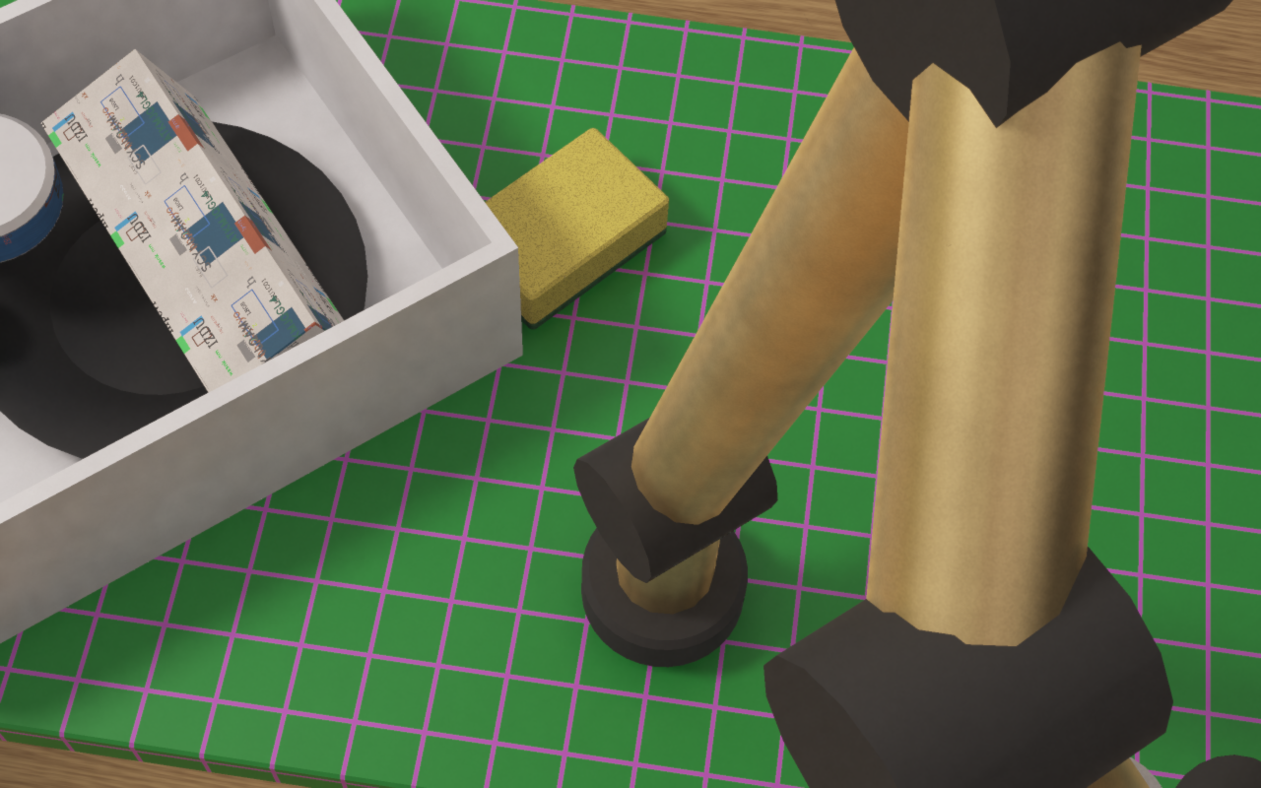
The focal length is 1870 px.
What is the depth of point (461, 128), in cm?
120.3
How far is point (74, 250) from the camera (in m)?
1.144
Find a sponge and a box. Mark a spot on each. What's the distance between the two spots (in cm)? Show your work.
Sponge: at (577, 222), depth ≈ 112.7 cm
Box: at (188, 222), depth ≈ 103.9 cm
Gap across the image ≈ 21.3 cm
Depth gap = 112.7 − 103.9 = 8.8 cm
Total distance = √(gap across the image² + depth gap²) = √(21.3² + 8.8²) = 23.0 cm
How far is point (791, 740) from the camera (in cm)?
49.2
